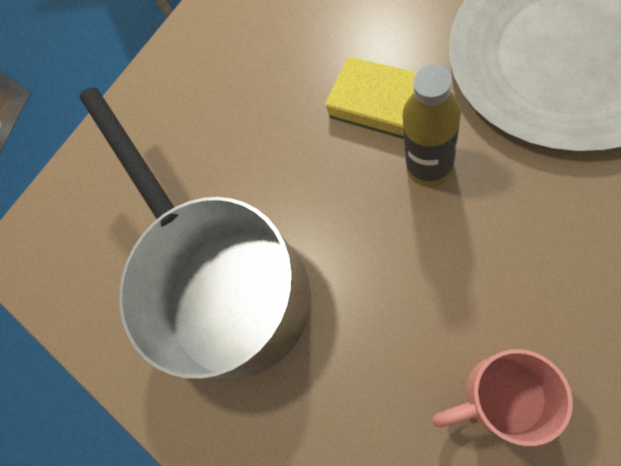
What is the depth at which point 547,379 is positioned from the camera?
1.339 feet

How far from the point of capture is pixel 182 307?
0.540 m

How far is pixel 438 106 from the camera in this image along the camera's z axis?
0.397 m

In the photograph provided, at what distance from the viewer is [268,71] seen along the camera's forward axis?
618 mm

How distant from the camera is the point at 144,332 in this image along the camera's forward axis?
1.546 feet

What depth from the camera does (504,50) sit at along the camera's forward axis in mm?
549

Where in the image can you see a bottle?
[431, 126]

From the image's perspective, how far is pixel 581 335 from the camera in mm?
447

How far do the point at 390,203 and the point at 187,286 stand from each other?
24.8cm

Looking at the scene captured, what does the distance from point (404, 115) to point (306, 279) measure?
19.2cm

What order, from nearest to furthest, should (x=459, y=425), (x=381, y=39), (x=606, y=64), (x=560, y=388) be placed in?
(x=560, y=388) < (x=459, y=425) < (x=606, y=64) < (x=381, y=39)

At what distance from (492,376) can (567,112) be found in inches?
11.34

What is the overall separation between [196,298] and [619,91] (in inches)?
19.92

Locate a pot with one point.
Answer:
[205, 277]

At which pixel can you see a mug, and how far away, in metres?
(515,398), 0.439 metres

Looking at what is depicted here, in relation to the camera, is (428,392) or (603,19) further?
(603,19)

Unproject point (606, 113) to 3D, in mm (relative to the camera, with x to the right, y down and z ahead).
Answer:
(308, -125, 498)

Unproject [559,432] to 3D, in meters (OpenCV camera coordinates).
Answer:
(0.186, 0.149, 0.358)

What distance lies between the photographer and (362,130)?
562 mm

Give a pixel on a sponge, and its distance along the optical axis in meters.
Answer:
(371,95), 0.540 meters

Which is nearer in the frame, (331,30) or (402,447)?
(402,447)
